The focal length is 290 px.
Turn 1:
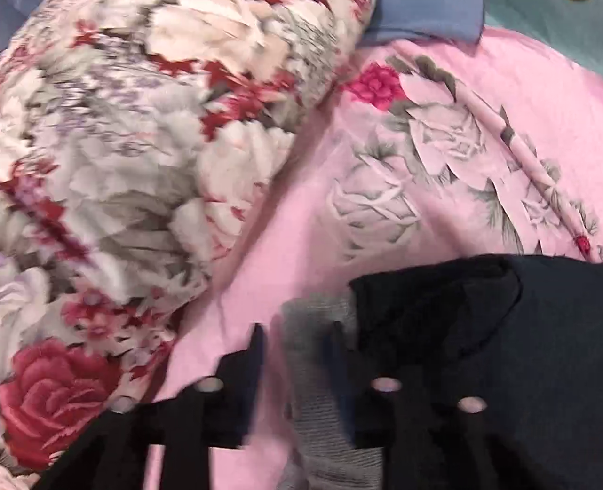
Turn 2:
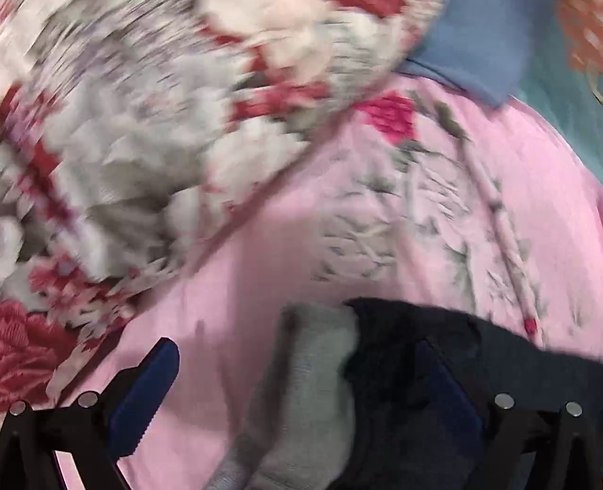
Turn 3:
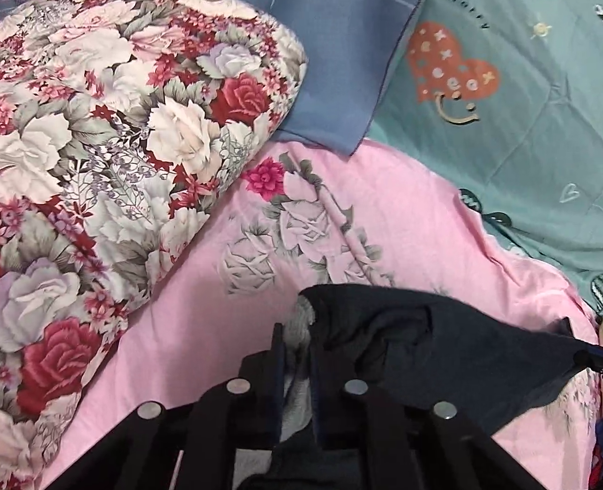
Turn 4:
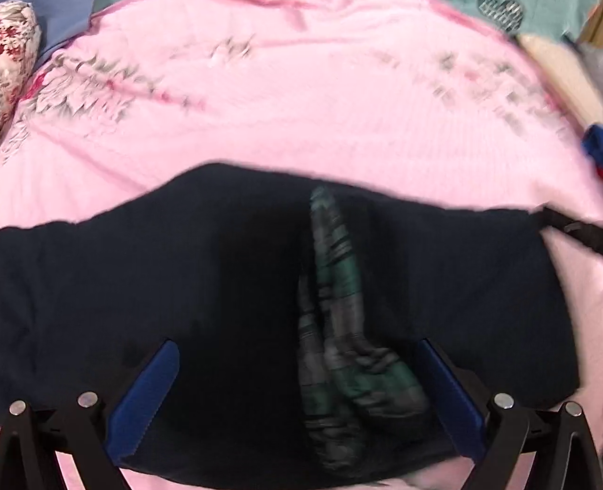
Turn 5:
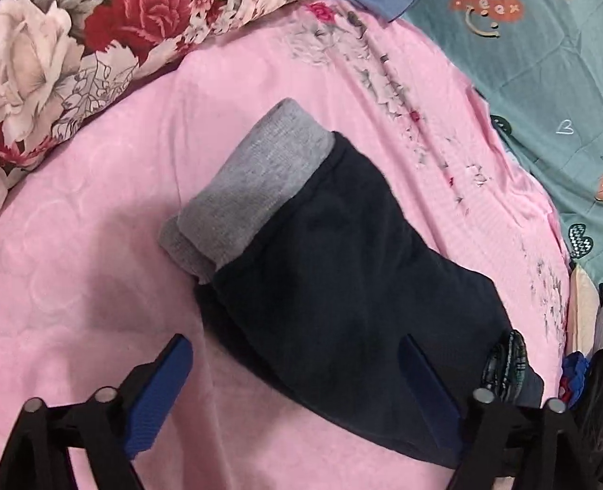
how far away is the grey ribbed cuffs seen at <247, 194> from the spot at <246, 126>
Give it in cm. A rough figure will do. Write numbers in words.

ten centimetres

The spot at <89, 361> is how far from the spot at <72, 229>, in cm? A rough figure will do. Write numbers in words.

seven centimetres

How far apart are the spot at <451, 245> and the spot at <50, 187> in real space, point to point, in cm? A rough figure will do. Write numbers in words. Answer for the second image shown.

twenty-two centimetres

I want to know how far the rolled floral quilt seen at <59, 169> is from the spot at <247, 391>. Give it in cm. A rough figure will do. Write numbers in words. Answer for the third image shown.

nineteen centimetres

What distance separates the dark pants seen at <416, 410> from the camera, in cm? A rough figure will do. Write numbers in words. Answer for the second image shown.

eleven centimetres

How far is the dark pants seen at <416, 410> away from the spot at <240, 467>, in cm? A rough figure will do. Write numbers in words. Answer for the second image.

nine centimetres

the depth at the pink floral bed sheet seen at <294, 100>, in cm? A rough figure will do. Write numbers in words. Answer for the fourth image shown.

twenty-four centimetres

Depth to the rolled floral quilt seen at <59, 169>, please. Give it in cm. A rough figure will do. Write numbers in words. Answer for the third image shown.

fourteen centimetres

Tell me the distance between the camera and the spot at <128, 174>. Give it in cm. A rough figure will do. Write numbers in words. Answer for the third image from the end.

eighteen centimetres

